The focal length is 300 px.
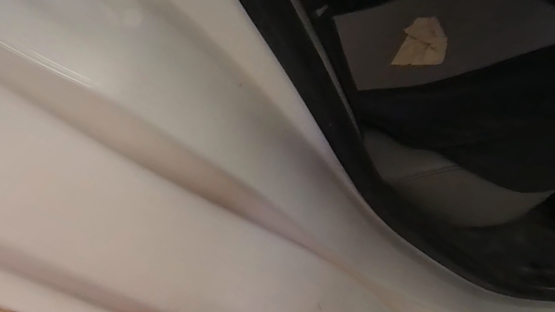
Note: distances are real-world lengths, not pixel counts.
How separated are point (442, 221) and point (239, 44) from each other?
37.9 centimetres

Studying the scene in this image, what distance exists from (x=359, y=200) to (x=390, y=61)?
36.1cm

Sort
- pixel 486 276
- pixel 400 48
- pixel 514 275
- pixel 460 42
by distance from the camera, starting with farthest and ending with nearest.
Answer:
pixel 400 48, pixel 460 42, pixel 514 275, pixel 486 276

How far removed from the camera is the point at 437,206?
415mm

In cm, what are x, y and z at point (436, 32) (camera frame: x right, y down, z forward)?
(29.1, -22.7, 55.5)

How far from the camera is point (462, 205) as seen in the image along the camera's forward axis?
43.0cm

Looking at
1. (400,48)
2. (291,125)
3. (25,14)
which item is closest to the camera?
(25,14)

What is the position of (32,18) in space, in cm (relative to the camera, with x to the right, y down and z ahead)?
(-10.9, -6.1, 13.5)

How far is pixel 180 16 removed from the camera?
0.184 meters

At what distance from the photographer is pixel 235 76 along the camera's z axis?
0.204 meters

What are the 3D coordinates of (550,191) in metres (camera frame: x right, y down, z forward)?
(0.384, 0.050, 0.428)

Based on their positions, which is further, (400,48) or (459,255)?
(400,48)

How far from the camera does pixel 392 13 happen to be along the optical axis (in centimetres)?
63.1

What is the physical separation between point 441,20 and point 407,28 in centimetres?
6.0

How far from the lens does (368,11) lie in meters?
0.656

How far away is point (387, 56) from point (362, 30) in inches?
3.81

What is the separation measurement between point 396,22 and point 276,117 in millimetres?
516

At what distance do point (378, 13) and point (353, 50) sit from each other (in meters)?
0.141

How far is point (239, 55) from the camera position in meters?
0.199

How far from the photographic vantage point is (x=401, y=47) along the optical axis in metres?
0.568

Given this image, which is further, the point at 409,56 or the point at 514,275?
the point at 409,56

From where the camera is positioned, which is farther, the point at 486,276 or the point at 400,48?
the point at 400,48

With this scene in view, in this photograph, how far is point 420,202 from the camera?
40.0 cm
